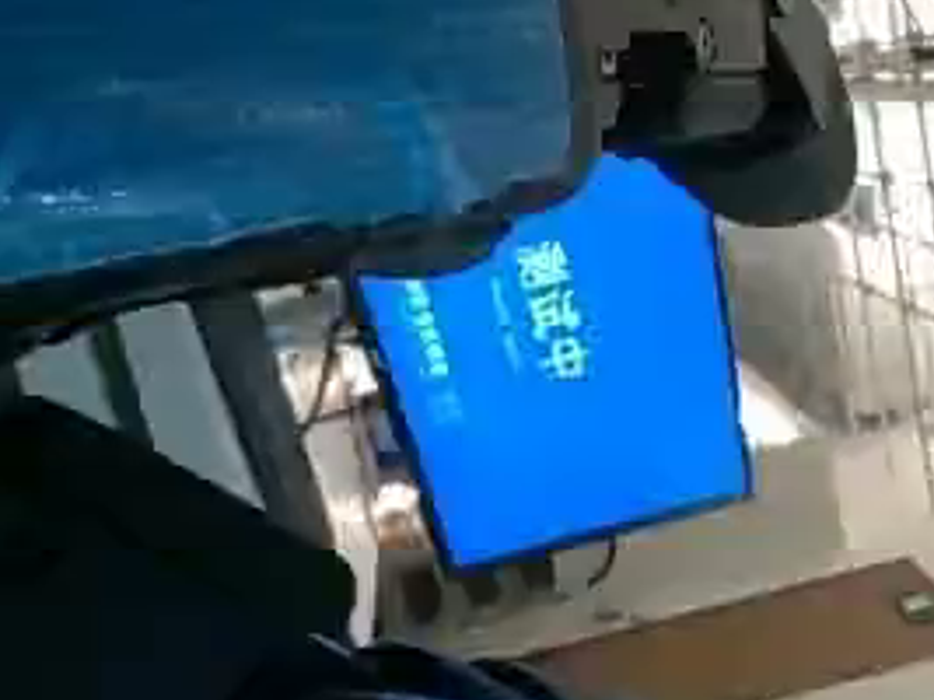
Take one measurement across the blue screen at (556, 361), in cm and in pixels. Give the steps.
True size ≈ 34.0 cm
Edge pixels: (387, 408), (724, 315)
Apparent size = √((724 - 387)² + (408 - 315)²) = 350 px
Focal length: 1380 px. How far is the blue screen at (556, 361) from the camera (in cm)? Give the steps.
Depth = focal length × true size / apparent size = 1380 × 34.0 / 350 = 134.1 cm
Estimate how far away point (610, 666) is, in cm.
456.4
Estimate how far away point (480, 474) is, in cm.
139.0
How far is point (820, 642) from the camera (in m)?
4.499
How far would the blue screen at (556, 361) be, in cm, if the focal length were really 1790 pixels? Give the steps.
Depth = focal length × true size / apparent size = 1790 × 34.0 / 350 = 173.9 cm
